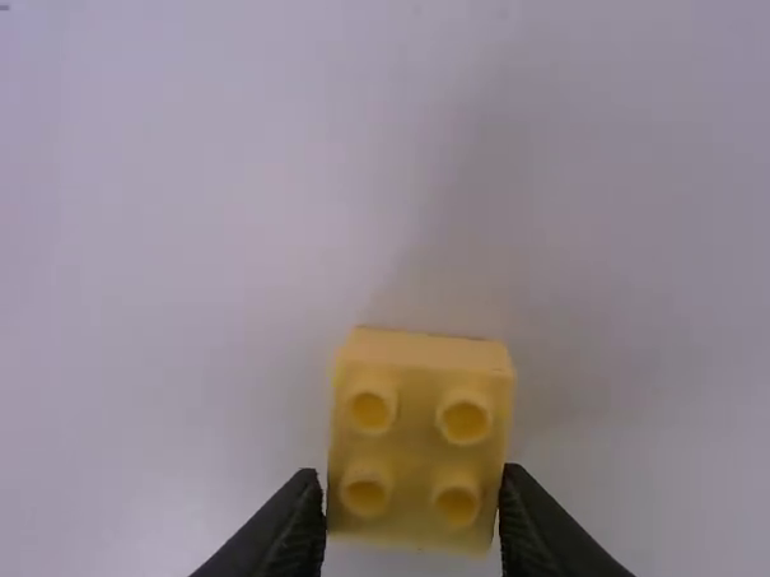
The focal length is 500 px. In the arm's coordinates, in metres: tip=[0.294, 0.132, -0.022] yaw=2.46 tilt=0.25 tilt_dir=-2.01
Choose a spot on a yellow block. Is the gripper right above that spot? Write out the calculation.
Yellow block: at (424, 438)
Where the gripper would land: (412, 494)
Gap right in the image ≈ 0.004 m
Gap up in the image ≈ 0.015 m
Image right, in the arm's axes = (cos(yaw), sin(yaw)) = (cos(2.46), sin(2.46)) = (-0.777, 0.630)
Image up, in the arm's axes = (-sin(yaw), cos(yaw)) = (-0.630, -0.777)
Move = gap right * image right + gap up * image up = 0.004 * (-0.777, 0.630) + 0.015 * (-0.630, -0.777) = (-0.013, -0.009) m
Target = tip + move = (0.294, 0.132) + (-0.013, -0.009) = (0.281, 0.123) m
Length of the move = sqrt((-0.013)^2 + (-0.009)^2) = 0.016 m
Lined up (within 0.02 m)? 0.016 < 0.02, so yes
